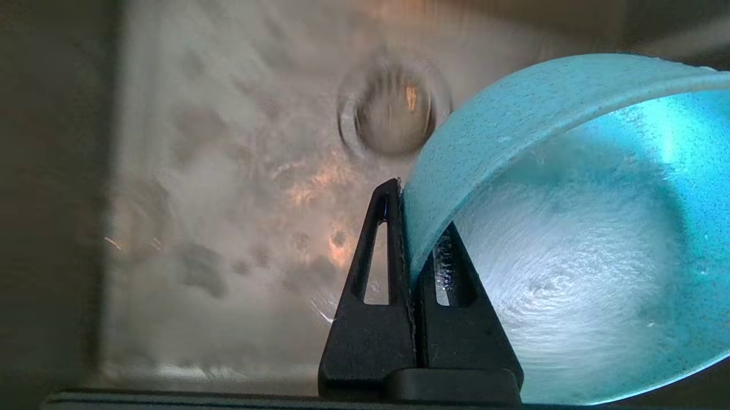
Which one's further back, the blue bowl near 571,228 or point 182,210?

Point 182,210 is farther.

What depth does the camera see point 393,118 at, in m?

Its depth is about 0.346 m.

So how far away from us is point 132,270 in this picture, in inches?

Estimated at 12.5 in.

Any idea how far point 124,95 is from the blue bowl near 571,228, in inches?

12.5 in or so.

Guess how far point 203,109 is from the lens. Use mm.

Close to 304 mm.

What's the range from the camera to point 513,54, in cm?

Approximately 35.8 cm.

